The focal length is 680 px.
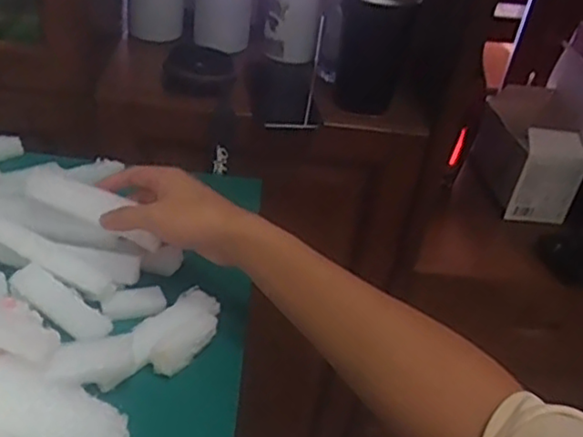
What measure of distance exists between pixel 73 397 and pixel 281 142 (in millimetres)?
460

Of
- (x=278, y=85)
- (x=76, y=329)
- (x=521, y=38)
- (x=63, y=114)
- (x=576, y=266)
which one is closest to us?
(x=76, y=329)

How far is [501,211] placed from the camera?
3.697 ft

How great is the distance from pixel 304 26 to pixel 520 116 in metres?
0.559

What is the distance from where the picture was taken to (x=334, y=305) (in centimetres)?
48.0

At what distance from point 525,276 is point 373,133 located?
1.093 ft

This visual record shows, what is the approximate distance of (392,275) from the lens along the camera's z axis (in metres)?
0.989

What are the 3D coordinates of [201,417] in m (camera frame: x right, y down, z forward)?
(-0.068, 0.150, 0.506)

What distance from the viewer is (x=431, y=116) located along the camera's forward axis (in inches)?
34.80

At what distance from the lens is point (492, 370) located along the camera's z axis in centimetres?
44.5

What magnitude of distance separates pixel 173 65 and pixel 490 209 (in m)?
0.585

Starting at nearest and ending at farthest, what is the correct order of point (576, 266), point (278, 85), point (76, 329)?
point (76, 329), point (278, 85), point (576, 266)

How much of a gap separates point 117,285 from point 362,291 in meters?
0.220

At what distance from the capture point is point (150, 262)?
612mm

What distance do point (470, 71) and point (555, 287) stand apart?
346 millimetres

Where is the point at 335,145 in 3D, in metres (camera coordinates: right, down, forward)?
(0.054, -0.090, 0.843)

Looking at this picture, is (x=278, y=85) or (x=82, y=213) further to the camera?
(x=278, y=85)

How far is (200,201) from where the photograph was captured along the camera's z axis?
533 mm

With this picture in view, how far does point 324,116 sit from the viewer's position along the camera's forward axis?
32.58 inches

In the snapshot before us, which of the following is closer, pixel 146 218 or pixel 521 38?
pixel 146 218

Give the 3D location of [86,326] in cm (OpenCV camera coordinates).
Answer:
(-16.3, 8.6, 53.3)

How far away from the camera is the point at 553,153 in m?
1.064

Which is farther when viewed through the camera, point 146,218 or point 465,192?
point 465,192
